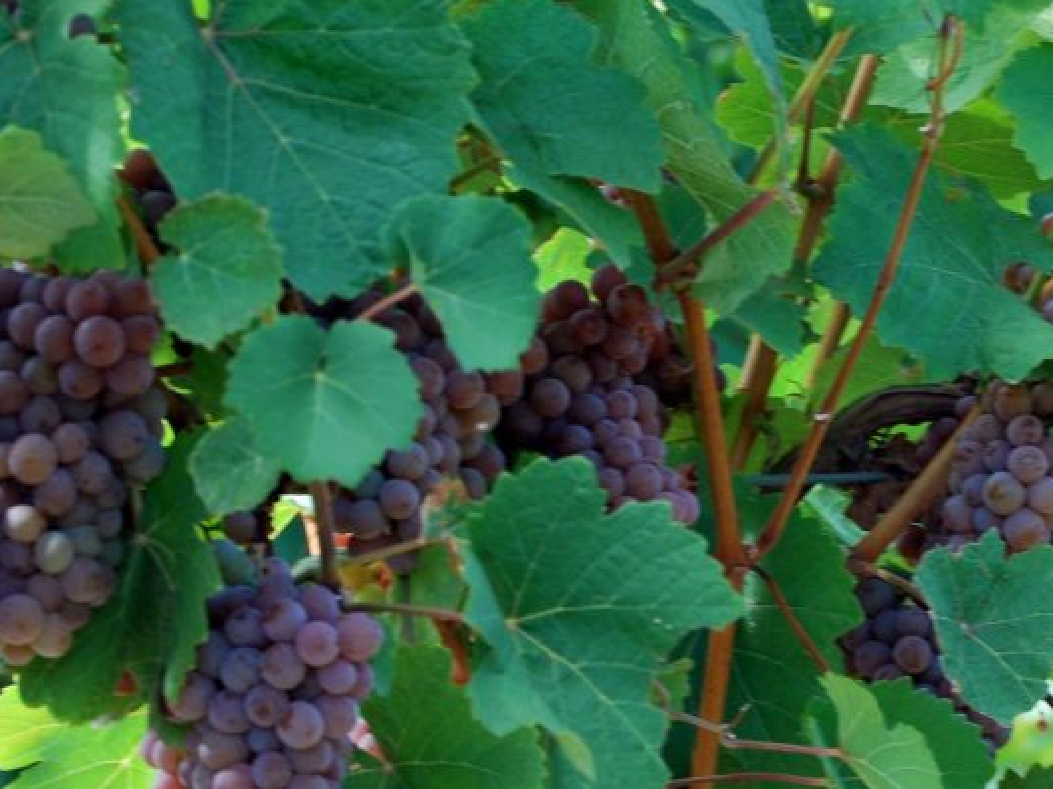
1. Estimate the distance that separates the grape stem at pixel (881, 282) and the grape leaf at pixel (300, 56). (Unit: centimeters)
24.1 cm
